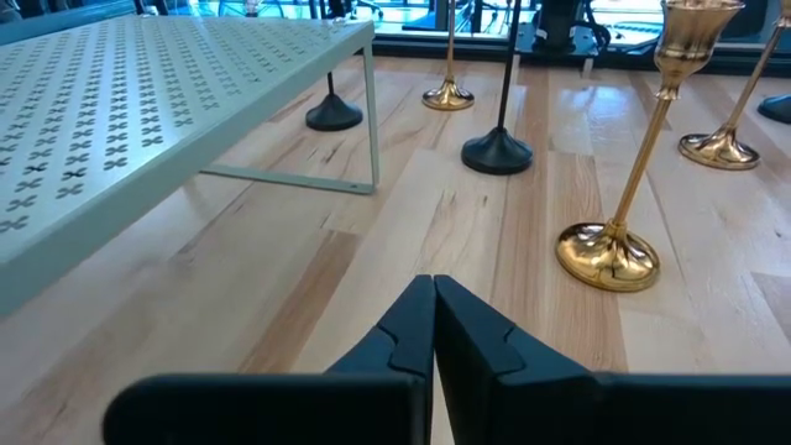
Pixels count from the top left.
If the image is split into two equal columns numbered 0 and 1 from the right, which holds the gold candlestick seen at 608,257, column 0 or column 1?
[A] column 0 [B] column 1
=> A
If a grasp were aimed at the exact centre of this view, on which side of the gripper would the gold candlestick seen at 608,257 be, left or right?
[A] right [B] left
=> A
